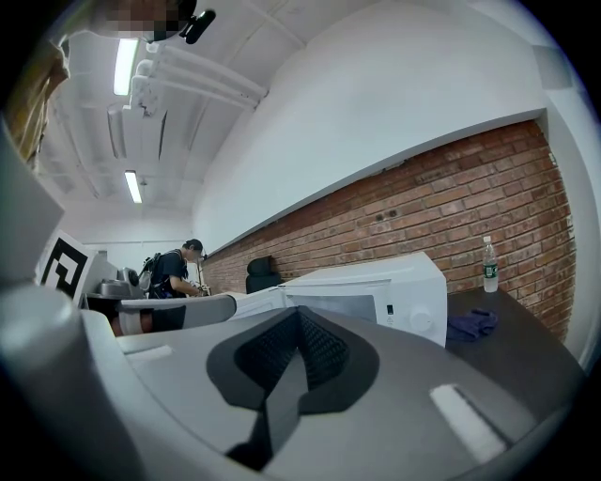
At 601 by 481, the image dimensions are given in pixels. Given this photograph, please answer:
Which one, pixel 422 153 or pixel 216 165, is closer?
pixel 422 153

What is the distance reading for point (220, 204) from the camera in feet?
6.074

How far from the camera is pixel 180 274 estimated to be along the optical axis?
1.106m

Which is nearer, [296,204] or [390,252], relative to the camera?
[390,252]

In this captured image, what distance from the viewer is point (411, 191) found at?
571 mm

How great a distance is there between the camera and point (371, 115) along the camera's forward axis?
53.8 centimetres

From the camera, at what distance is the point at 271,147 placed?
1045mm

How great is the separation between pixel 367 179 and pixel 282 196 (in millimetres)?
567

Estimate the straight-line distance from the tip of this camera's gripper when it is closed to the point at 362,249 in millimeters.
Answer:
735

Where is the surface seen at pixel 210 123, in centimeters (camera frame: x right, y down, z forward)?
(-131.0, -167.0, 152.6)

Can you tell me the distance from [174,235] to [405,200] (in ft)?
16.290

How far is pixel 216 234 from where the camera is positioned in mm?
1989

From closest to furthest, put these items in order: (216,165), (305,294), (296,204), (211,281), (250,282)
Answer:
(305,294) < (296,204) < (250,282) < (216,165) < (211,281)

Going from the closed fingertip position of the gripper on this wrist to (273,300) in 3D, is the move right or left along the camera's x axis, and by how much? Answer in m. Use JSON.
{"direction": "left", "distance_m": 0.078}

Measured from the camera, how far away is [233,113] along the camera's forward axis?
148.3 centimetres

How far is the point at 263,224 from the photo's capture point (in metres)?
1.215

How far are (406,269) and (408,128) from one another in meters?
0.627

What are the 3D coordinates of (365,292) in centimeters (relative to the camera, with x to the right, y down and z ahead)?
(14.2, 12.0, 28.4)

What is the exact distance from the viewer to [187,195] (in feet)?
10.176

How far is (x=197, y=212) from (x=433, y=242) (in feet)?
13.675

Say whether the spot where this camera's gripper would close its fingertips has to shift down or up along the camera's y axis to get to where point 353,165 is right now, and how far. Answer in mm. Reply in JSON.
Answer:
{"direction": "up", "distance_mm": 409}

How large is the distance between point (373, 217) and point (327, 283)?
529mm

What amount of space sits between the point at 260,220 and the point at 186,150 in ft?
7.345

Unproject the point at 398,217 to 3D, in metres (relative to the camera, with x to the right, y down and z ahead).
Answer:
(0.488, -0.103, 0.624)

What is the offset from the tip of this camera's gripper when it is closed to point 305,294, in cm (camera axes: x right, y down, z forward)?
(2.1, 11.1, 28.9)

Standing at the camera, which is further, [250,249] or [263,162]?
[250,249]

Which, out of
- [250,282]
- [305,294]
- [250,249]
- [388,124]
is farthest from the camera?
[250,249]
